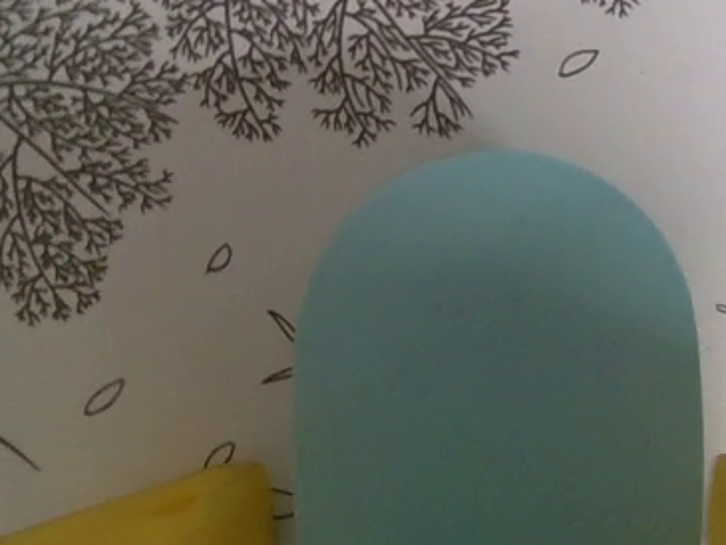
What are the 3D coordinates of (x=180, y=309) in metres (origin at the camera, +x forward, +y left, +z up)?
(0.099, 0.022, -0.004)

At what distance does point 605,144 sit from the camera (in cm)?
9.5

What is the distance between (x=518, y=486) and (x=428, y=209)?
0.028 m

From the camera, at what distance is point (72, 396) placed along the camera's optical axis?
0.330 feet

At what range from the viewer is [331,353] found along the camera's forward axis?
0.077 m

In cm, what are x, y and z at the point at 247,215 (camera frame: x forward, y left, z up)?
(9.7, 1.4, 0.7)

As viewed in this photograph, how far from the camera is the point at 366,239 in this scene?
0.076 meters

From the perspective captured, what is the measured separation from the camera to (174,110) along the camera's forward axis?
3.80 inches

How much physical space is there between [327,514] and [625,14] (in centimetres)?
6.8

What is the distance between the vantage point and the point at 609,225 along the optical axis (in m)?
0.075

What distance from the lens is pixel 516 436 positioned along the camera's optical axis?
0.243 feet

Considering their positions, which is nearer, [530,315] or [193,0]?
[530,315]

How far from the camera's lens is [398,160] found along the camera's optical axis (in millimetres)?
96

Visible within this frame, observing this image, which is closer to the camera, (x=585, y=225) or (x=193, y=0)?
(x=585, y=225)

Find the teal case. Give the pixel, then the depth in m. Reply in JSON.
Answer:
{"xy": [494, 390], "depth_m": 0.075}

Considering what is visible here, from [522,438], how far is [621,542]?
0.046ft

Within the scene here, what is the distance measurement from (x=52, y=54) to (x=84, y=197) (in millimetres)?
17
